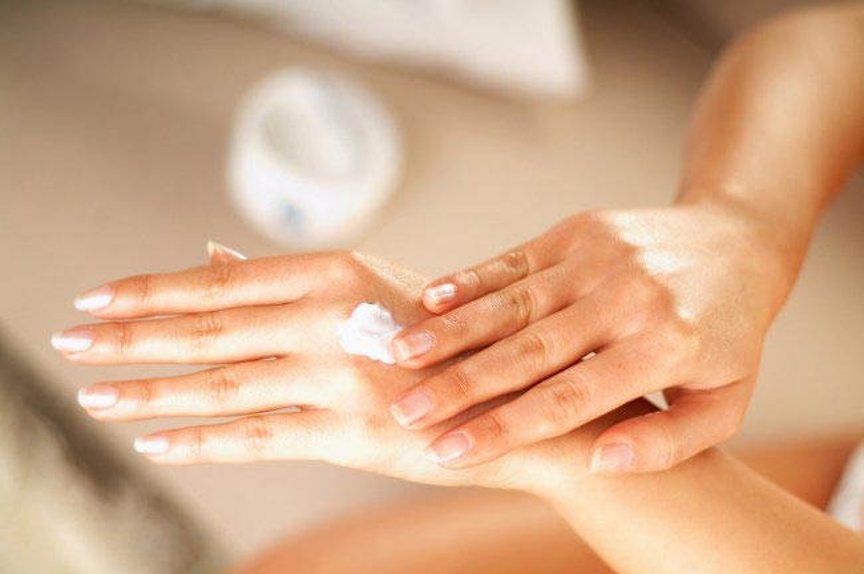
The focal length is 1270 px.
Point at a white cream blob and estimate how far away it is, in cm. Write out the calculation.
Location: (368, 332)
Edge pixels: (339, 323), (392, 339)
Size in pixels = sqrt((392 - 339)**2 + (339 - 323)**2) = 55 px
True size ~ 1.7 cm
Depth = focal length * true size / size in pixels = 1270 * 1.7 / 55 = 39.3 cm
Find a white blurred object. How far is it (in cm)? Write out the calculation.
Location: (313, 158)
Edge pixels: (311, 246), (313, 71)
Size in pixels = sqrt((313 - 311)**2 + (246 - 71)**2) = 175 px
True size ~ 7.6 cm
Depth = focal length * true size / size in pixels = 1270 * 7.6 / 175 = 55.2 cm
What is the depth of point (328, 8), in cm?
57.2
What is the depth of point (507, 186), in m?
0.583
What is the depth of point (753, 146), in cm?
45.6
